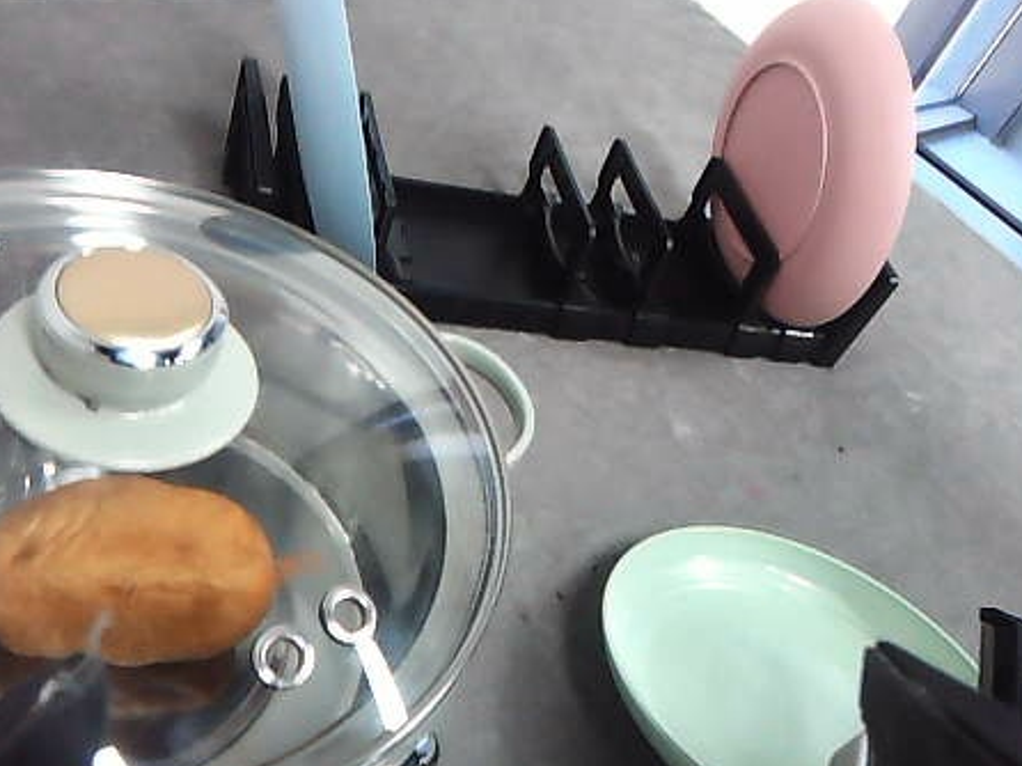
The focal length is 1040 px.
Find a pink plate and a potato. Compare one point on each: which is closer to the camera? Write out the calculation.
Pink plate: pixel (816, 127), depth ≈ 59.0 cm
Potato: pixel (138, 551), depth ≈ 33.1 cm
Comparison: 33.1 < 59.0
Answer: potato
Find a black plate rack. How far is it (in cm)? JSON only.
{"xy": [546, 260], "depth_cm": 65.9}
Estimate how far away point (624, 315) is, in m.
0.641
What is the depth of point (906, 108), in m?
0.557
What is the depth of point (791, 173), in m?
0.618
